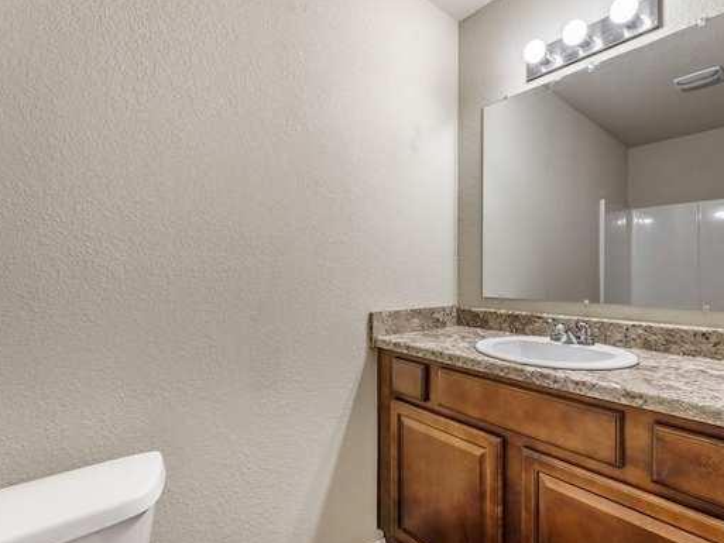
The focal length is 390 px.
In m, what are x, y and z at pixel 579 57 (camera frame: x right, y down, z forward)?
(0.82, -0.81, 1.46)

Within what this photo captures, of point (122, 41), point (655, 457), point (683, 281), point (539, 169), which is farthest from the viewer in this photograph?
point (539, 169)

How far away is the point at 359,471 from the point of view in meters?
1.49

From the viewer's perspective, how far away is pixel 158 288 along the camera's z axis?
1.07 metres

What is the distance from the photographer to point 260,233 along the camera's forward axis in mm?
1246

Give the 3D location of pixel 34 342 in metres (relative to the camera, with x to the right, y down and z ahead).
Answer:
(-0.74, 0.16, 0.91)

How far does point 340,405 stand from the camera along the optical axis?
1431 mm

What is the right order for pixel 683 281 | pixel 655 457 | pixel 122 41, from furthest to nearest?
pixel 683 281 > pixel 122 41 > pixel 655 457

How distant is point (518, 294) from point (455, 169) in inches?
25.8

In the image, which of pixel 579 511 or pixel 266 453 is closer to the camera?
pixel 579 511

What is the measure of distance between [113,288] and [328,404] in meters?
0.77

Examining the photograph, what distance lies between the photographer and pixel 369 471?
1.52 meters

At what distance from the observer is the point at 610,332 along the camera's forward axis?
4.38ft

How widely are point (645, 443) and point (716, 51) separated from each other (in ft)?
3.87

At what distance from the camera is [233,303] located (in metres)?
1.19

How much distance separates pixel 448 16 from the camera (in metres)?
1.82

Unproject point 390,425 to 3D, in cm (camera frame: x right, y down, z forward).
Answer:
(11, 59, 149)

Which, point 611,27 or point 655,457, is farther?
point 611,27

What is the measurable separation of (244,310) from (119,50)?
754 millimetres

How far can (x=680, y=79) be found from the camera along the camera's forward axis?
1.24m

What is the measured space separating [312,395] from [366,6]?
4.82 ft

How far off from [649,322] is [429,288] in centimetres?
81
